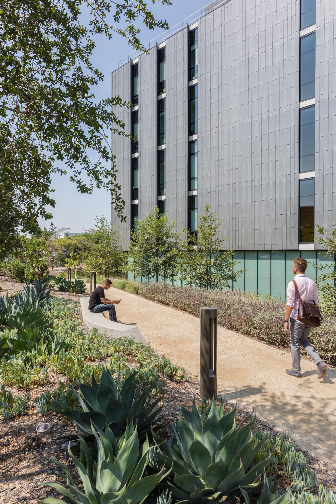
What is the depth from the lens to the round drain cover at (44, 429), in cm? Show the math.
Edge pixels: (35, 428), (50, 428)
Real span across the line of sight ≈ 14.2 cm
Span in the image = 50 − 35 = 15 px
Focal length ≈ 300 px
Depth = focal length × real span ÷ span in the image = 300 × 14.2 ÷ 15 = 284.0 cm
